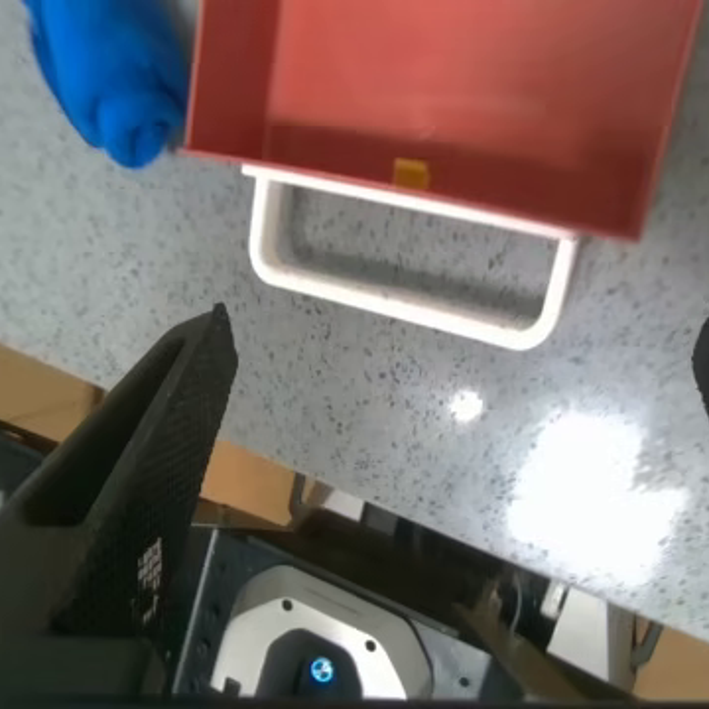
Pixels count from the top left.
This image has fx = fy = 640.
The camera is 29.8 cm above the work surface.
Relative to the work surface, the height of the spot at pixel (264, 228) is 3.1 cm.
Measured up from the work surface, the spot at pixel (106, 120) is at 5.2 cm.
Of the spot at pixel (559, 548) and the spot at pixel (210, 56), the spot at pixel (210, 56) is higher.
